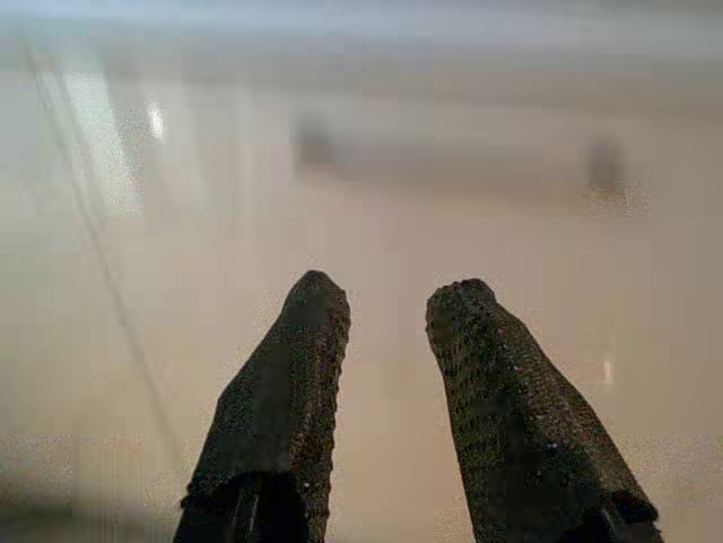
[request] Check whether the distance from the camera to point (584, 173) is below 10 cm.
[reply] no
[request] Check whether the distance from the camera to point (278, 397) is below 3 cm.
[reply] no
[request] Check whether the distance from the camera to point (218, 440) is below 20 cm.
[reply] yes
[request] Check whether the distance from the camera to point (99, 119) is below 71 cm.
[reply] yes
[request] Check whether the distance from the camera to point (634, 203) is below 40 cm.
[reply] yes
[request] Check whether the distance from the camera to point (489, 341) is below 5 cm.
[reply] no
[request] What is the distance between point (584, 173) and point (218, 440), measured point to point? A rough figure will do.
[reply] 22 cm
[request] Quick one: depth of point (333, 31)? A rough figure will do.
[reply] 21 cm
